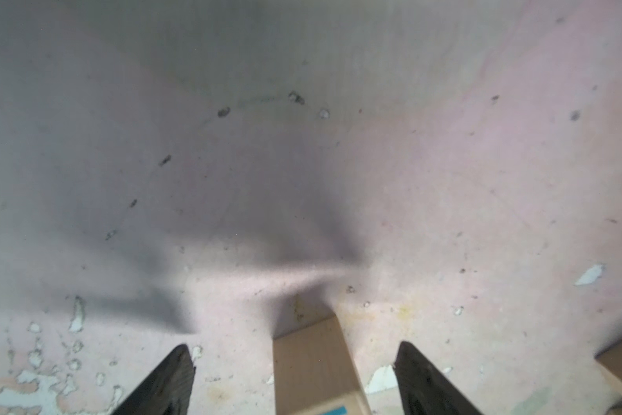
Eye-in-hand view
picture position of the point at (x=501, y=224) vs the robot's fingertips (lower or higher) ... higher
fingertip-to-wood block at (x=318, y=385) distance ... 14 millimeters
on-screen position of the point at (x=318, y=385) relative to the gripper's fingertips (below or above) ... below
